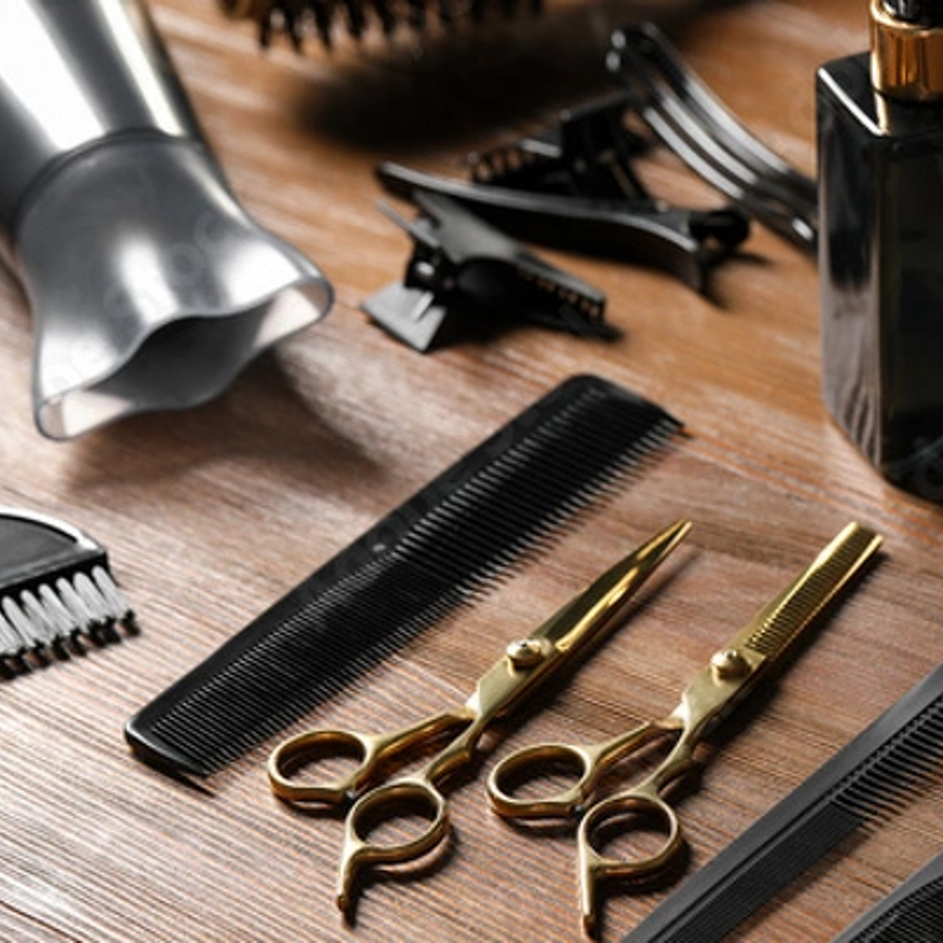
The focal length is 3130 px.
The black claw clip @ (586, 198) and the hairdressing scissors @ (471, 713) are 21.6 centimetres apart.
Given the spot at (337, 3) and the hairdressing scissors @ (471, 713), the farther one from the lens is the spot at (337, 3).
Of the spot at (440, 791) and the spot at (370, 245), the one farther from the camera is the spot at (370, 245).
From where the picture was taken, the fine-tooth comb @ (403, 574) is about 80.2 centimetres away.
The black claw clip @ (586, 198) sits 91.6 centimetres from the camera.
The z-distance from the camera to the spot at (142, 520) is 83.1 centimetres.
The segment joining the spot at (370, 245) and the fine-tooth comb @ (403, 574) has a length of 15.1 centimetres.
